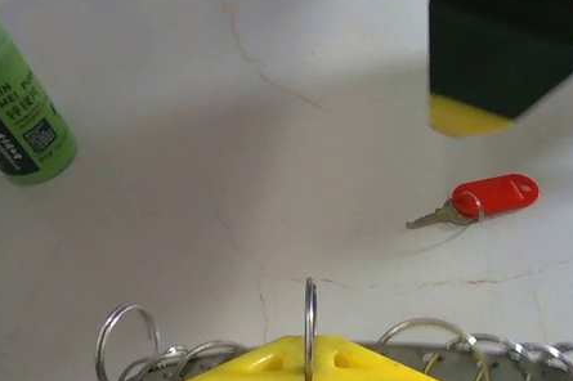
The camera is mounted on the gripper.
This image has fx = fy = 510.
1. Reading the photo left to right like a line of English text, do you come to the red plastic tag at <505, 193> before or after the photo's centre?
after
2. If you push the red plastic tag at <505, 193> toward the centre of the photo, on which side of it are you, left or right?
right
